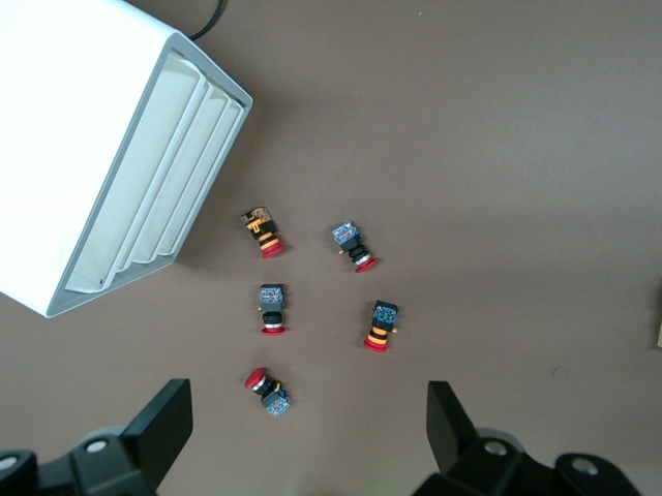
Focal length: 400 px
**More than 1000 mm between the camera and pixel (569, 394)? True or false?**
false

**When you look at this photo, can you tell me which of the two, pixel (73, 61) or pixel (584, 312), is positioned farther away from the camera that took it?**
pixel (584, 312)

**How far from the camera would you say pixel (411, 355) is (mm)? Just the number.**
658

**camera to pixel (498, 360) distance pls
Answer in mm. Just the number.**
657

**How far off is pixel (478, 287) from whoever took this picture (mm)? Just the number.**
639

